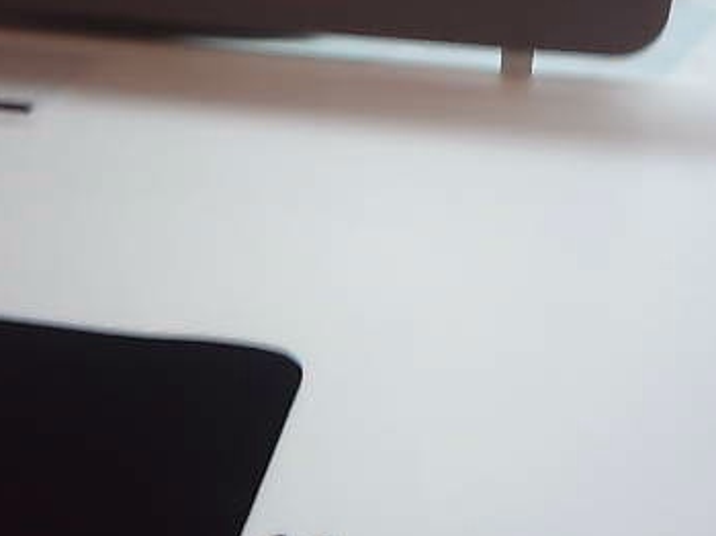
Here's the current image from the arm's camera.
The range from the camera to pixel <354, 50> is 0.72 metres.
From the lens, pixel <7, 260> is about 0.49 metres away.
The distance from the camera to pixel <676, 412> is 0.39 metres.
